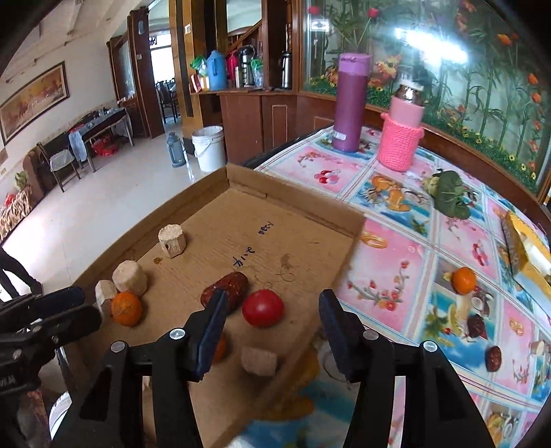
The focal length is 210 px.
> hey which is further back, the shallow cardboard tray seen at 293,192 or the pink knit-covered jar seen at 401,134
The pink knit-covered jar.
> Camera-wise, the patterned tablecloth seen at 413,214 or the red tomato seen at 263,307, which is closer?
The red tomato.
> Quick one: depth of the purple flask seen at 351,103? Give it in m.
0.332 meters.
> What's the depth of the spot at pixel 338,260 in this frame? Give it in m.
0.213 meters.
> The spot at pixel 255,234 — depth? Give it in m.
0.238 meters.
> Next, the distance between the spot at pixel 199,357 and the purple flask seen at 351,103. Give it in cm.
44.6 centimeters.
